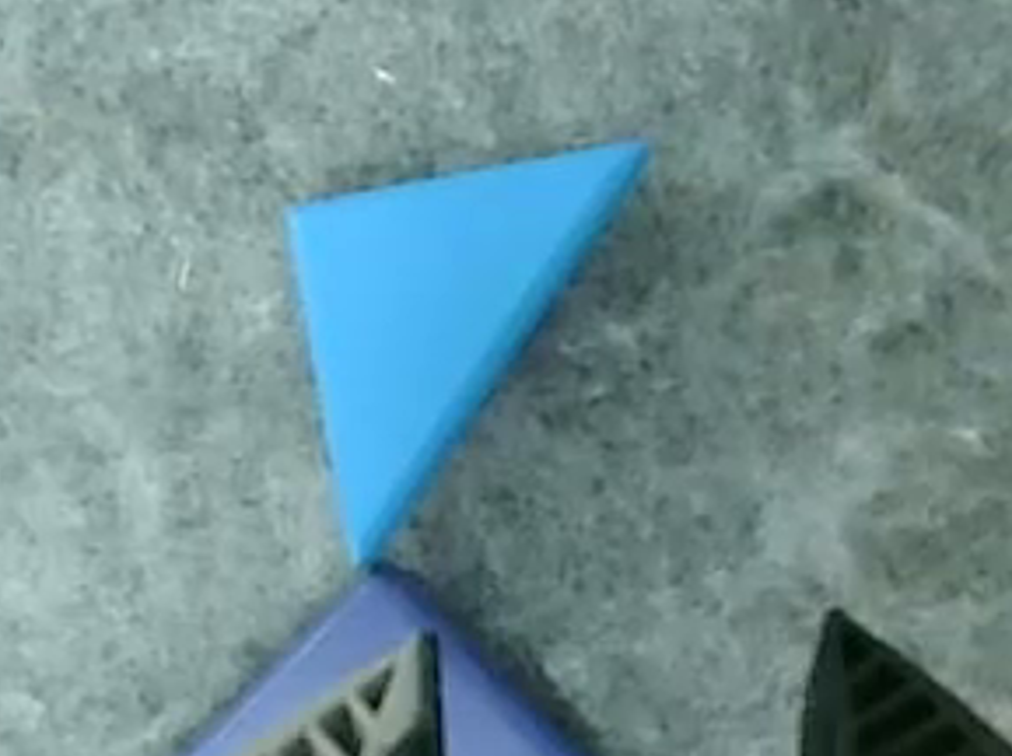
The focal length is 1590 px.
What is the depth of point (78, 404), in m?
0.151
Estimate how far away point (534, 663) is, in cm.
15.4
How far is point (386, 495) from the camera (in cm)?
14.2
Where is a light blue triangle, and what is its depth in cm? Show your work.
Location: (428, 278)
Edges: (292, 211), (509, 359)
Span in pixels = sqrt((509 - 292)**2 + (359 - 211)**2) = 263 px
Physical span ~ 2.3 cm
Depth = focal length * physical span / span in pixels = 1590 * 2.3 / 263 = 13.9 cm
